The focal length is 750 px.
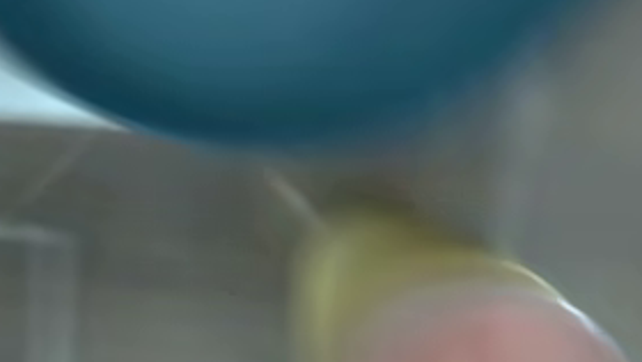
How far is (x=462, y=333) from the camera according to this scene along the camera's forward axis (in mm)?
161

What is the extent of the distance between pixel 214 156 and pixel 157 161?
20mm

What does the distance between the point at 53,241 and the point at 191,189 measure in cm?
5.3

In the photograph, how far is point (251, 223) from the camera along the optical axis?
0.893 feet

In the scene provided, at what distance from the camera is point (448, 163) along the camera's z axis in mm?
280

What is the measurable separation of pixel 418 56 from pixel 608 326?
16.1 centimetres

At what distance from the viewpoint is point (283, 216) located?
0.274 m

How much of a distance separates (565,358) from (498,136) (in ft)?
0.410

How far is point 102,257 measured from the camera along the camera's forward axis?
0.870 ft

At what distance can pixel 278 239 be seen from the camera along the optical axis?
276mm

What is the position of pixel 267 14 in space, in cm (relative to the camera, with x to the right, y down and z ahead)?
(-1.7, -5.2, 22.9)

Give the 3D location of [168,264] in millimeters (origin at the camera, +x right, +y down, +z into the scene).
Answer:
(-56, 30, 270)

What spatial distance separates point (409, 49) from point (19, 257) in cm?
15.4

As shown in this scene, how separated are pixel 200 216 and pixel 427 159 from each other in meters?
0.086

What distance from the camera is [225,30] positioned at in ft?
0.742

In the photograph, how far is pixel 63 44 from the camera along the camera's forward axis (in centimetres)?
19.6

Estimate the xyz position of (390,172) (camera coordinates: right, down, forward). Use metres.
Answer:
(0.025, -0.003, 0.277)

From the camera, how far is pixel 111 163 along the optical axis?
257 mm
